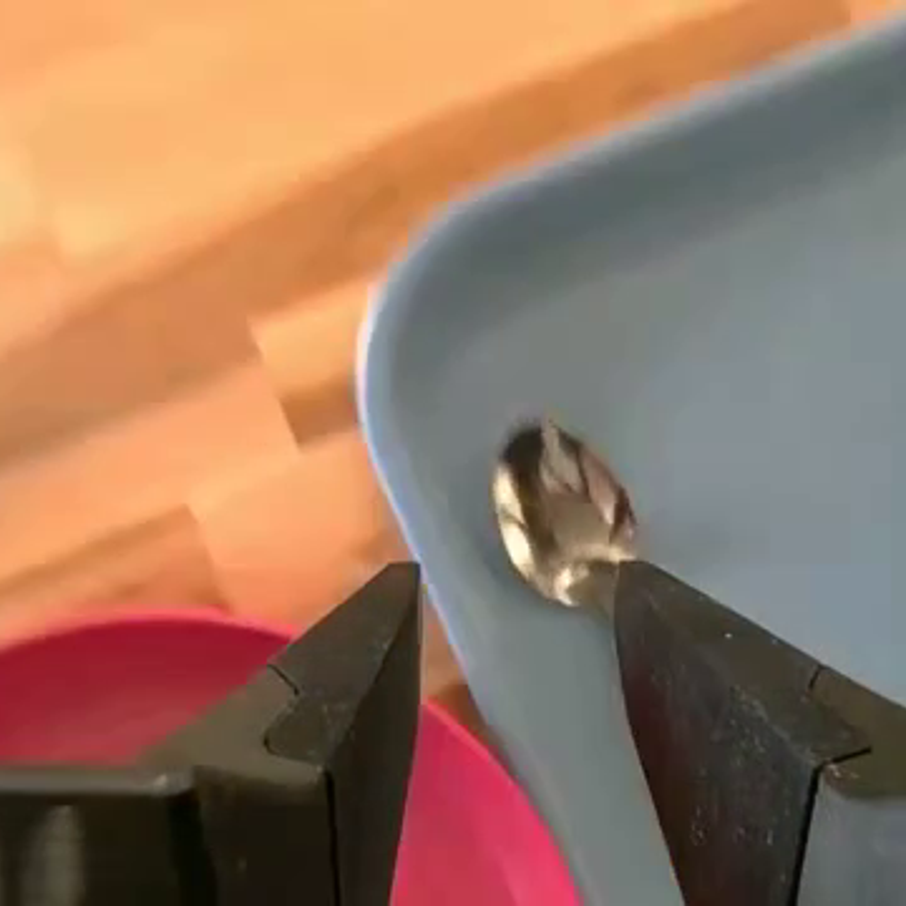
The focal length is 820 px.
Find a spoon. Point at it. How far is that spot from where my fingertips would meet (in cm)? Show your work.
Where the fingertips would meet: pixel (528, 603), depth ≈ 11.0 cm
Spoon: pixel (562, 507), depth ≈ 25.0 cm
Ahead = object depth - fingertip depth = 25.0 - 11.0 = 14.0 cm
Right of the fingertips ≈ 2.3 cm
Down from the fingertips ≈ -0.5 cm
Straight-line distance = √(ahead² + right² + down²) = √(14.0² + 2.3² + (-0.5)²) = 14.2 cm
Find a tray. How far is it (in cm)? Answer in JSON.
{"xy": [864, 293], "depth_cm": 27.8}
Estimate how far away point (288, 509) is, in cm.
26.8
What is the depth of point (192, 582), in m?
0.265
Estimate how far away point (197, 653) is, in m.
0.237
